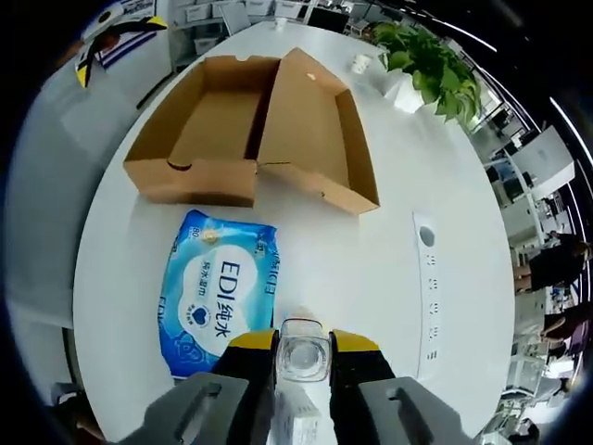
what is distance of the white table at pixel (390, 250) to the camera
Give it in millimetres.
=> 276 millimetres.
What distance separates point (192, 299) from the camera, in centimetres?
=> It's 15.8 centimetres away.
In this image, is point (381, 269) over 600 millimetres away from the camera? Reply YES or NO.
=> NO
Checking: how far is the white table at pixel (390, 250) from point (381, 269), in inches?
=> Best guess: 1.4 inches.
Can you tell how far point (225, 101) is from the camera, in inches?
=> Somewhere near 11.5 inches.
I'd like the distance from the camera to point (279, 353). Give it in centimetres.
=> The camera is 8.8 centimetres from point (279, 353).
